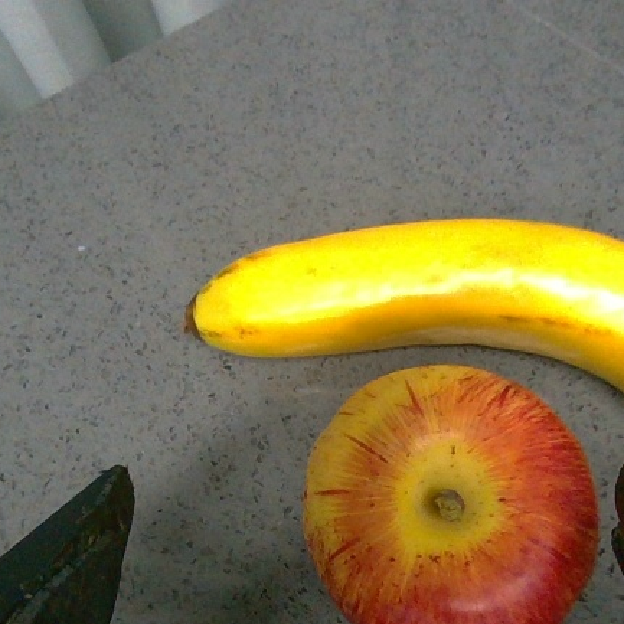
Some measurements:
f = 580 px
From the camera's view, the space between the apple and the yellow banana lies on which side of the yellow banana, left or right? Left.
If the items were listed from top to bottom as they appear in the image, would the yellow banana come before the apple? Yes.
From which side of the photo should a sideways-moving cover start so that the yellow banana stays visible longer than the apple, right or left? Left.
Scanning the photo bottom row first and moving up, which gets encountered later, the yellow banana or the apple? The yellow banana.
